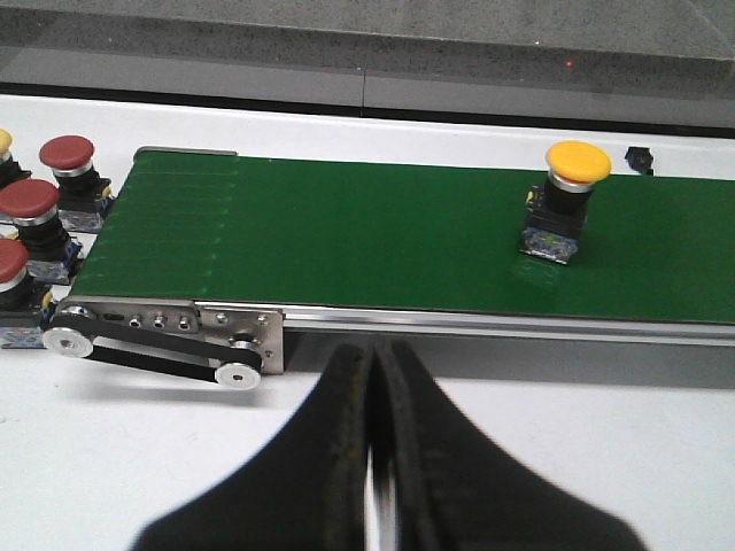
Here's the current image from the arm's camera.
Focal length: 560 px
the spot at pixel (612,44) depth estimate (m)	0.568
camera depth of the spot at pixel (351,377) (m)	0.100
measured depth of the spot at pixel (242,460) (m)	0.340
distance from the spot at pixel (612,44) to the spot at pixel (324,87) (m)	0.295
